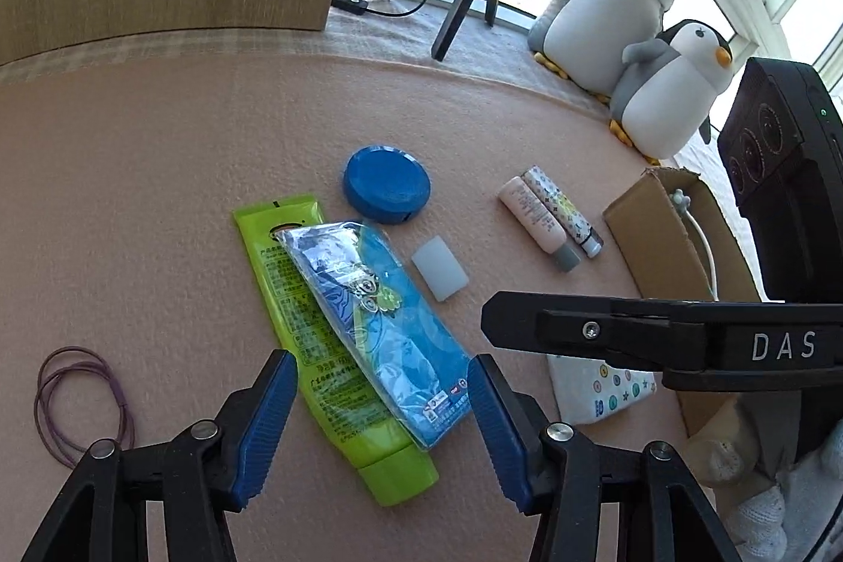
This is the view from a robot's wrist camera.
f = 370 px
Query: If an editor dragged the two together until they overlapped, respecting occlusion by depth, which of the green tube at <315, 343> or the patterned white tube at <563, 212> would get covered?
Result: The patterned white tube
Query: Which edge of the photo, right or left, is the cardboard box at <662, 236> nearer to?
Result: Right
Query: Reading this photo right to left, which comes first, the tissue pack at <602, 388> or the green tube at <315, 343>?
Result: The tissue pack
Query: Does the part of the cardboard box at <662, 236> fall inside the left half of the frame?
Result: No
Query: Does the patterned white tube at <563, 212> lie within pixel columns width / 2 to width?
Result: Yes
